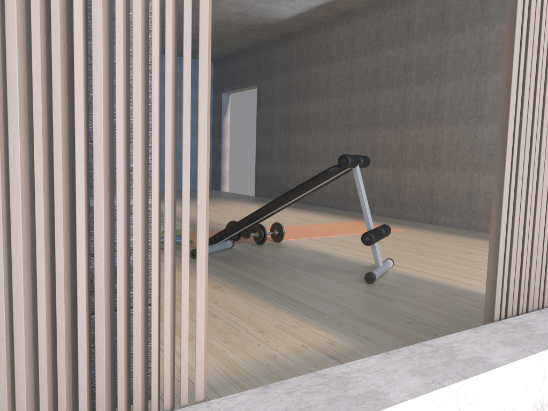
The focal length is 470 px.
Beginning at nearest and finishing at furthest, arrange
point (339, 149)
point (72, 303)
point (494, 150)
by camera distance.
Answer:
1. point (72, 303)
2. point (494, 150)
3. point (339, 149)

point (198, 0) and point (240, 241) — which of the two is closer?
point (240, 241)

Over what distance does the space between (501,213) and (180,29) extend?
23.9ft

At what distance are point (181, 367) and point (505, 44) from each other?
124cm

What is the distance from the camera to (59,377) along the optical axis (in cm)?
75

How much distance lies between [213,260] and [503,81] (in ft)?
7.53

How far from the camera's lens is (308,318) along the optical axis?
2.14m

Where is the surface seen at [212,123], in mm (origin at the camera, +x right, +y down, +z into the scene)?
(-1351, -1796, 10376)

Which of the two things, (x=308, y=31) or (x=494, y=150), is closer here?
(x=494, y=150)

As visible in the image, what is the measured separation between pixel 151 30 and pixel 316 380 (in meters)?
0.98

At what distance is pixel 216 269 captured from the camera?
3.02 m

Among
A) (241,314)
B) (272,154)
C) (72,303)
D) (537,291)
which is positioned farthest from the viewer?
(272,154)

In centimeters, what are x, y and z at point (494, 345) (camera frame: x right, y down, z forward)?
(55, 35, 118)

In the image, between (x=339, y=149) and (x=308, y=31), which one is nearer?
(x=339, y=149)

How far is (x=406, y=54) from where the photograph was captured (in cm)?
576

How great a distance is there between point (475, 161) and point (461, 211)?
562 mm

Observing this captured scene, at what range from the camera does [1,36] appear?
0.68 m

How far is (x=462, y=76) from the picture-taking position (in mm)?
5130

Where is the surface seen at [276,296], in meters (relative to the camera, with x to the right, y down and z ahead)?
(0.02, 0.47, 2.47)

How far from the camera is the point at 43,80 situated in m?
0.70

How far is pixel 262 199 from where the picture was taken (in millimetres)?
8216

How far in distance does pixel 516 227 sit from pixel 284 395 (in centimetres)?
91

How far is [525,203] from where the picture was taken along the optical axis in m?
1.42
